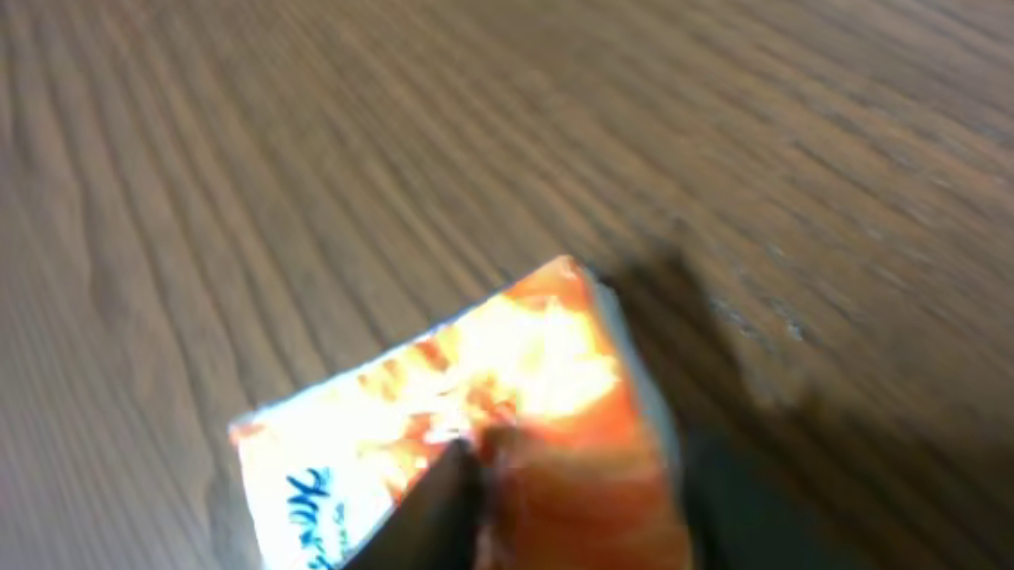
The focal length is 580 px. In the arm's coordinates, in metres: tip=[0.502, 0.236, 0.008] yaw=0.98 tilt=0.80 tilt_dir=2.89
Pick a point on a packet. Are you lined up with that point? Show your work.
Packet: pixel (520, 398)
Where the gripper would land, going straight down: (566, 485)
Gap right in the picture: about -0.002 m
Gap up in the picture: about 0.012 m
Picture right, in the arm's axes = (cos(yaw), sin(yaw)) = (cos(0.98), sin(0.98)) = (0.557, 0.830)
Picture up, in the arm's axes = (-sin(yaw), cos(yaw)) = (-0.830, 0.557)
Move = gap right * picture right + gap up * picture up = -0.002 * (0.557, 0.830) + 0.012 * (-0.830, 0.557) = (-0.011, 0.005) m
Goal = tip + move = (0.502, 0.236) + (-0.011, 0.005) = (0.491, 0.241) m
Length of the move = sqrt((-0.011)^2 + 0.005^2) = 0.012 m
Lined up (within 0.02 m)? 0.012 < 0.02, so yes
